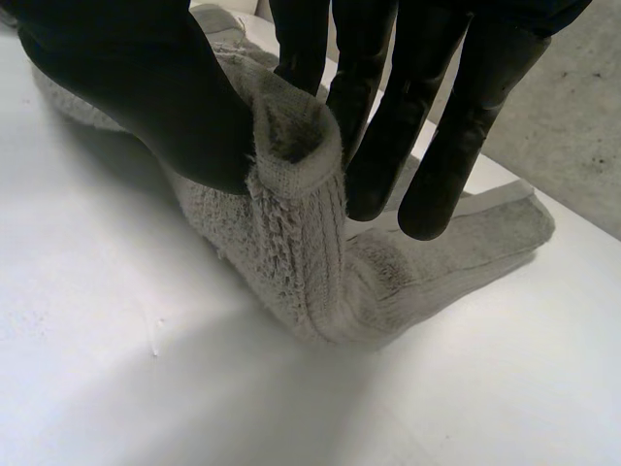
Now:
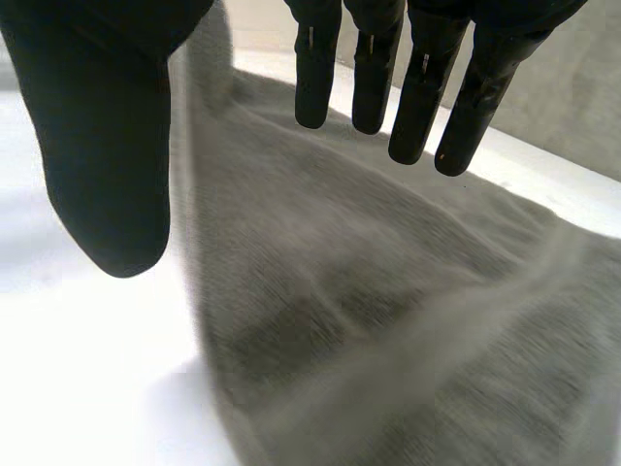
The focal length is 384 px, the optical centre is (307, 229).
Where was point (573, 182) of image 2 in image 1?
[481, 176]
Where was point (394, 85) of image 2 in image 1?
[332, 59]
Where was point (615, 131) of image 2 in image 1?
[526, 131]
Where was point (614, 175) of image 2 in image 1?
[521, 174]
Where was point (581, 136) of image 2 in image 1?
[497, 132]
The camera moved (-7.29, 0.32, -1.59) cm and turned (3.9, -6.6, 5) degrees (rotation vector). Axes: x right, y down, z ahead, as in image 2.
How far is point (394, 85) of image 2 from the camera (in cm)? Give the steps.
Match in image 1: (332, 59)
Lens distortion: small
Corrected for the turn = (332, 59) rotated by (-3.9, 6.6, -5) degrees = (362, 84)
Parallax in x = 362 − 394 = -32 px
Pixels from centre = 362 − 307 = 55 px
Depth = (focal length × move right − pixels from centre × move ahead) ÷ parallax = (384 × (-7.29) − 55 × (-1.59)) ÷ (-32) = (-2799.36 − (-87.45)) ÷ (-32) = -2711.91 ÷ (-32) = 84.7 cm
